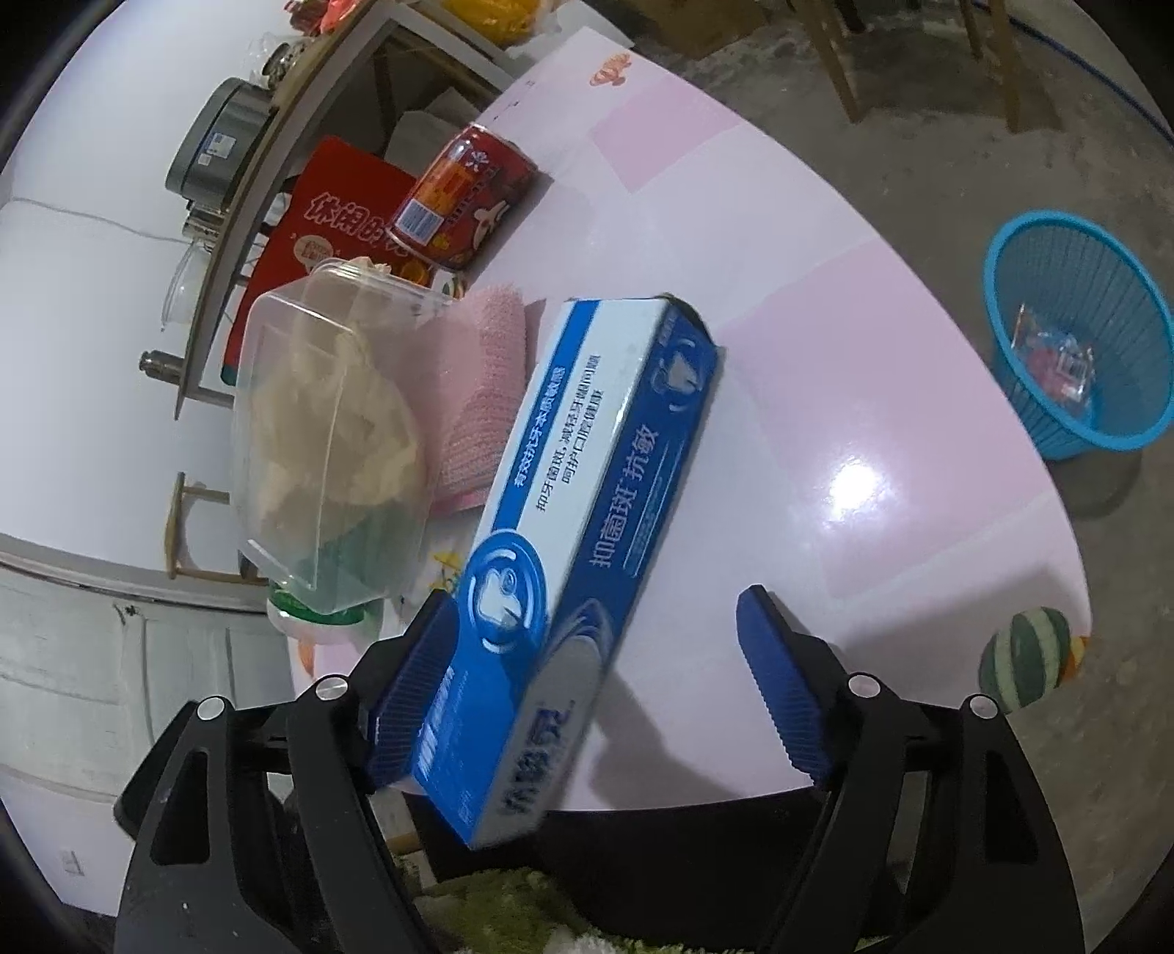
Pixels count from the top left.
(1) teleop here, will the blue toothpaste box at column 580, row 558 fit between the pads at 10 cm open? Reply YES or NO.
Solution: YES
